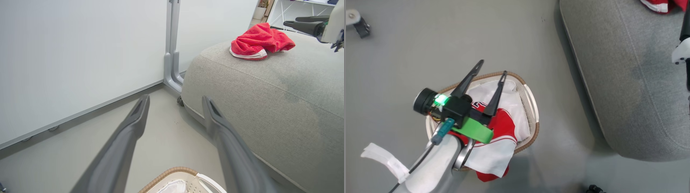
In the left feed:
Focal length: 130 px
the basket @ <172, 170>/the pale wall panel @ <66, 53> closer to camera:
the basket
the red garment @ <255, 40> ↔ the basket @ <172, 170> distance:
16.9in
the red garment @ <255, 40> longest dimension:
7.5in
less depth (the grey post @ <172, 40> vs the red garment @ <255, 40>):
the red garment
